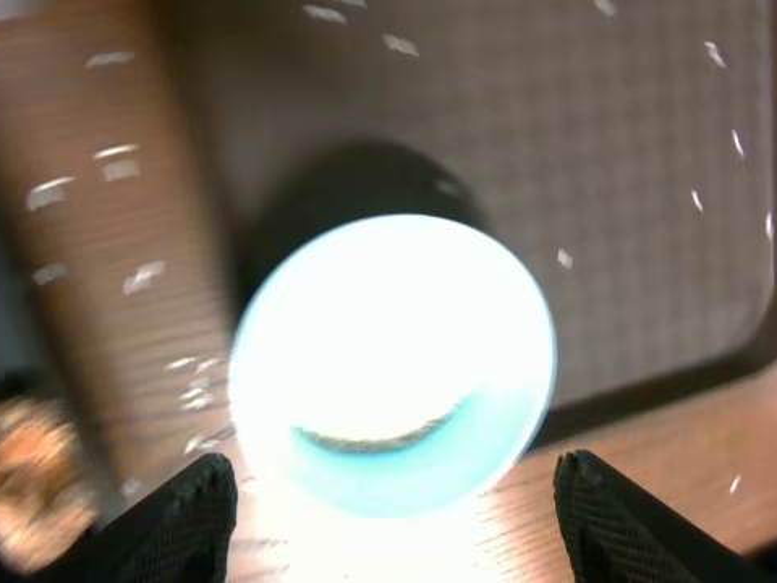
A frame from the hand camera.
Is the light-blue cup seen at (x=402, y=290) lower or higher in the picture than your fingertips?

higher

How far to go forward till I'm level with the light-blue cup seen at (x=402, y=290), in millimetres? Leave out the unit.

135

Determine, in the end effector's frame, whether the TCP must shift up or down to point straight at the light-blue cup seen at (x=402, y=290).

down

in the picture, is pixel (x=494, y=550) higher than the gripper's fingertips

no

